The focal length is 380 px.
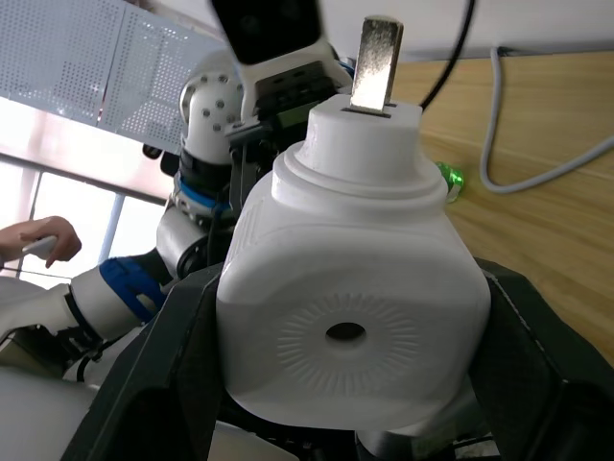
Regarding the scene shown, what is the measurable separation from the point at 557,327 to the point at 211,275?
7.1cm

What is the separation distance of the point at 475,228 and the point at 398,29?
0.384m

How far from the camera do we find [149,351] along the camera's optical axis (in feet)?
0.209

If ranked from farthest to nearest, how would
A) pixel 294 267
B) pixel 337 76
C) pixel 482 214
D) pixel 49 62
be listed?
pixel 49 62 > pixel 482 214 > pixel 337 76 > pixel 294 267

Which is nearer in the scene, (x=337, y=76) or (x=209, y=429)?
(x=209, y=429)

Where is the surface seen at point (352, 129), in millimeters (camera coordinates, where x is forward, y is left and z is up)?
(69, -9, 19)

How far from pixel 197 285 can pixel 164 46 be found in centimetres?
135.8

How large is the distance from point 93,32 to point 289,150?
133.2 centimetres

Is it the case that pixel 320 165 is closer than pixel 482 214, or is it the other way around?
pixel 320 165

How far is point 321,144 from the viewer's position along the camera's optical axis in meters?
0.073

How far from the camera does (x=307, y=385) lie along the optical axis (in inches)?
3.42

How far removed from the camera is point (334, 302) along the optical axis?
74 mm

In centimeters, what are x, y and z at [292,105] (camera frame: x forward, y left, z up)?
(18.7, 0.7, 6.4)

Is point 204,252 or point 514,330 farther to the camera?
point 204,252

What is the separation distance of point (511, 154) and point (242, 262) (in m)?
0.405

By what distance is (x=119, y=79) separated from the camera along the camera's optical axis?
1.201 meters

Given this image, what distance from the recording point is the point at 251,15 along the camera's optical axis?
0.151m

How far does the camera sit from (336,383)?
0.286 ft

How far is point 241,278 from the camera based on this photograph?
7.0cm

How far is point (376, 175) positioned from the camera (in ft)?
0.235

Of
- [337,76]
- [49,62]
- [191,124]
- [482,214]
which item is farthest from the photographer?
[49,62]

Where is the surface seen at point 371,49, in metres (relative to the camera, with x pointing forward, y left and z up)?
(0.074, -0.013, 0.037)
